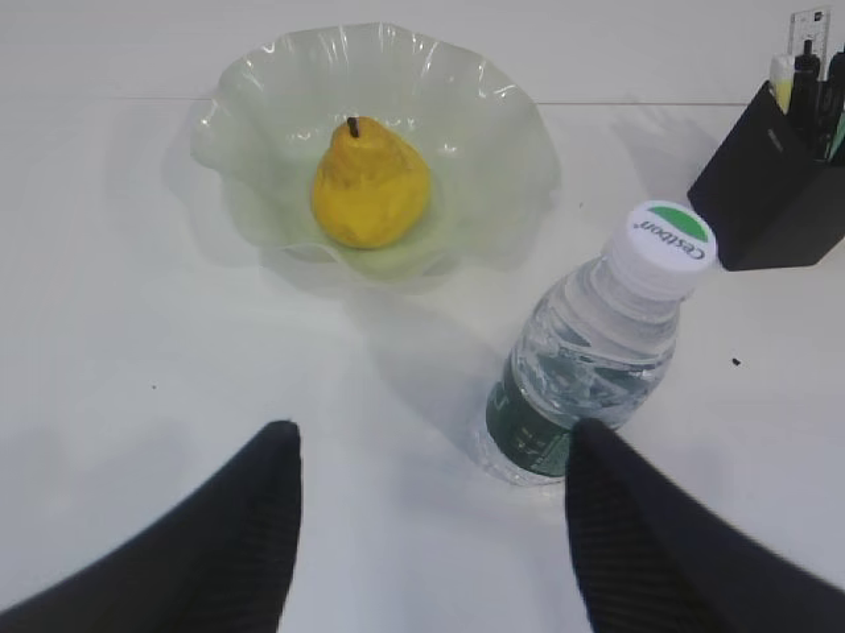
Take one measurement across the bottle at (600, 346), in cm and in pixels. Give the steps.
True size ≈ 5.6 cm
Edges: (534, 311), (662, 378)
Size in the image = sqrt((662 - 534)^2 + (378 - 311)^2) = 144 px
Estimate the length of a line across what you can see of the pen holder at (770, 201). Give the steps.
True size ≈ 10.5 cm
Edges: (720, 147), (821, 258)
Size in the image = sqrt((821 - 720)^2 + (258 - 147)^2) = 150 px
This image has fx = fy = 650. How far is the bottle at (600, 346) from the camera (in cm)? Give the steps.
Depth = focal length * true size / size in the image = 650 * 5.6 / 144 = 25.3 cm
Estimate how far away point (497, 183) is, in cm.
43.3
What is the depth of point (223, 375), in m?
0.35
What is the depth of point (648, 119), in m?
0.53
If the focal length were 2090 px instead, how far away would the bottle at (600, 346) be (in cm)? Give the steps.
Depth = focal length * true size / size in the image = 2090 * 5.6 / 144 = 81.3 cm
